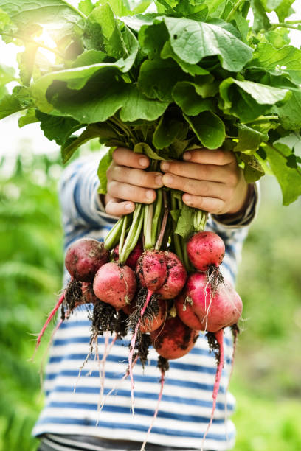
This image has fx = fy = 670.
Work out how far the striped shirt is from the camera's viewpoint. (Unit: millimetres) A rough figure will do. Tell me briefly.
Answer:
Roughly 843 mm from the viewpoint.
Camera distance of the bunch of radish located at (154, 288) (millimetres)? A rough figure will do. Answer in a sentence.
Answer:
It's about 687 mm away.
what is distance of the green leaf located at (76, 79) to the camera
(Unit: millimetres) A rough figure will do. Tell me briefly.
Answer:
Looks like 624 mm.
